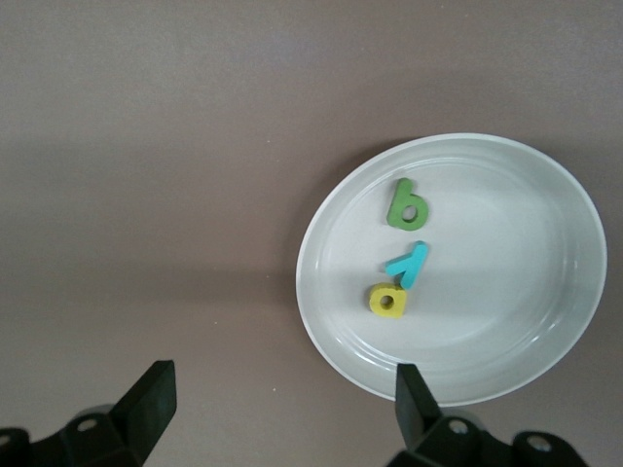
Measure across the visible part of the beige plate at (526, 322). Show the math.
True span ≈ 19.5 cm
Opposite edges: (301, 249), (603, 288)
Span in the image = sqrt((603 - 301)^2 + (288 - 249)^2) = 305 px
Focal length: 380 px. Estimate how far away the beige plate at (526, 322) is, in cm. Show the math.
Distance = focal length * true span / span in the image = 380 * 19.5 / 305 = 24.3 cm
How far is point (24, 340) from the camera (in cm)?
32.3
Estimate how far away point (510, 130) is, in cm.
23.6
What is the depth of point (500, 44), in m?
0.221
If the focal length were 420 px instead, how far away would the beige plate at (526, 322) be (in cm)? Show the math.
Distance = focal length * true span / span in the image = 420 * 19.5 / 305 = 26.9 cm
